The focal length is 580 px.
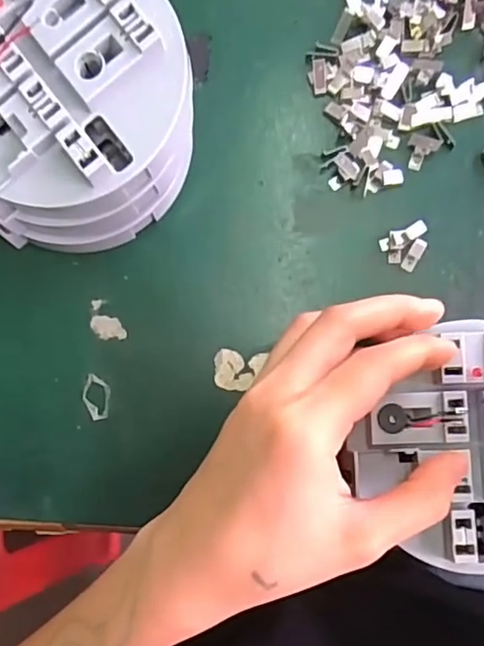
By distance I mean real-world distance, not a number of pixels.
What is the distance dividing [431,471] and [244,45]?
0.210 meters

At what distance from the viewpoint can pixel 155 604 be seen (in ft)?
0.684

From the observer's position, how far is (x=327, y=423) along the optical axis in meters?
0.197

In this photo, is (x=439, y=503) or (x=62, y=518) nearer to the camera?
(x=439, y=503)

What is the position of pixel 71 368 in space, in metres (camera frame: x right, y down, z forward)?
(-0.079, 0.021, 0.262)

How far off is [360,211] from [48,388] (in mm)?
165

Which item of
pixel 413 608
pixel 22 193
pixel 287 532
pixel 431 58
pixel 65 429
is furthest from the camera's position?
pixel 413 608

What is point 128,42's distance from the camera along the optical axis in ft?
0.742

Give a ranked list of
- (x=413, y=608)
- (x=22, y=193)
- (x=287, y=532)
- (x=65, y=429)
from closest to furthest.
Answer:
(x=287, y=532) < (x=22, y=193) < (x=65, y=429) < (x=413, y=608)

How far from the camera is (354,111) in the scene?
27.9 centimetres

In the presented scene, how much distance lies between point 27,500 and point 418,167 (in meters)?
0.234

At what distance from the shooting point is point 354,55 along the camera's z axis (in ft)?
0.931

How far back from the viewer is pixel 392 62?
282 mm

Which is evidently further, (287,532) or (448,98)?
(448,98)

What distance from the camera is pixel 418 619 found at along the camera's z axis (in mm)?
303

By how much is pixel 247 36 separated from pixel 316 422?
0.633 feet

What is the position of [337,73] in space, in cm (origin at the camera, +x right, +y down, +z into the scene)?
(4.3, -11.3, 28.2)

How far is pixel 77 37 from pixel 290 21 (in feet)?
0.355

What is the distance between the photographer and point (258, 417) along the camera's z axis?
7.92 inches

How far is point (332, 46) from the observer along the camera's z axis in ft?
0.934

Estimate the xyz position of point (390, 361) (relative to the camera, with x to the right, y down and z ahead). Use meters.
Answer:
(0.054, 0.015, 0.214)

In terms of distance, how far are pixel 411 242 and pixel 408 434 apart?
3.46 inches

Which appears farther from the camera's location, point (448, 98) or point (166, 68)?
point (448, 98)
